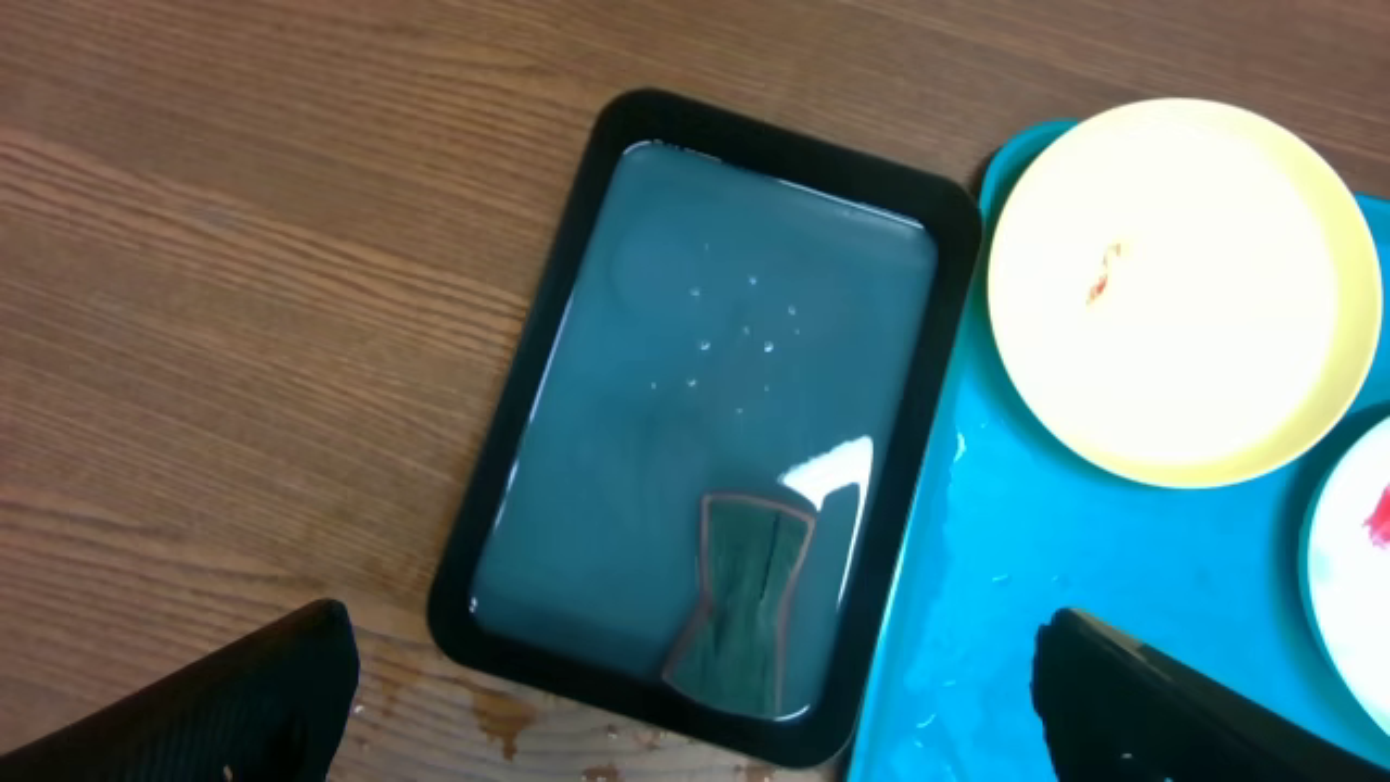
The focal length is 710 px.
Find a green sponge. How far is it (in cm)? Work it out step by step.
Location: (750, 598)
Endpoints: (716, 710), (757, 498)
Size in pixels = √((757 - 716)² + (710 - 498)²) = 216 px
Real size ≈ 9.8 cm
Depth = focal length × real size / size in pixels = 710 × 9.8 / 216 = 32.2 cm
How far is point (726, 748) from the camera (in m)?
0.303
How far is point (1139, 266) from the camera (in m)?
0.358
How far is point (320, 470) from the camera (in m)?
0.339
